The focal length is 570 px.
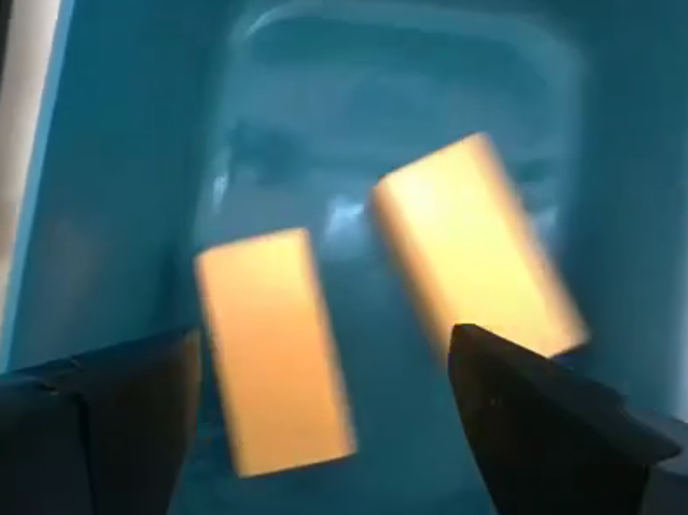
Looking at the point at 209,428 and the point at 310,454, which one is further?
the point at 209,428

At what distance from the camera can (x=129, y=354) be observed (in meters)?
0.086

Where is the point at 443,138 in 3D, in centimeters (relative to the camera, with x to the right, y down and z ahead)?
(3.0, -3.7, 18.1)

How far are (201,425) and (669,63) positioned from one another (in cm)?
15.7

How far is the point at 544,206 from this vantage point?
18.0cm

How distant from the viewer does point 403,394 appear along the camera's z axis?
17.5 cm

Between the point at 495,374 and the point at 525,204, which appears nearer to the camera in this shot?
the point at 495,374

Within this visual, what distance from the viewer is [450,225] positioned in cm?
14.5

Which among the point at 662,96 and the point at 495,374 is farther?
the point at 662,96

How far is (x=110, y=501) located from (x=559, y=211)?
15.3 centimetres

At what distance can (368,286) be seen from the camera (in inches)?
6.95

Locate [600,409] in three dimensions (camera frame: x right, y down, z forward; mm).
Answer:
(31, 19, 74)

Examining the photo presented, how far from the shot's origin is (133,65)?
13.0cm

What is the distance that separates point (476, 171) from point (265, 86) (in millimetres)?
73

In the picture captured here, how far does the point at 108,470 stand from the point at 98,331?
2.80 inches

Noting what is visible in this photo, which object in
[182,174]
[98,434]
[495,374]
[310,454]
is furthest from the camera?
[182,174]

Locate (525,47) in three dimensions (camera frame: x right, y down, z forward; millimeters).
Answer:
(55, -65, 182)

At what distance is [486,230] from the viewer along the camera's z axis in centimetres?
14.6

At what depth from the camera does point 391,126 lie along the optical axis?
18.0 centimetres

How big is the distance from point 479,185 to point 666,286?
1.85 inches

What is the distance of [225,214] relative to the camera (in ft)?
0.570

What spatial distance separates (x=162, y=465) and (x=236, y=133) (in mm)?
117

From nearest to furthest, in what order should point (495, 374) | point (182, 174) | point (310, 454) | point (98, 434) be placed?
point (98, 434)
point (495, 374)
point (310, 454)
point (182, 174)
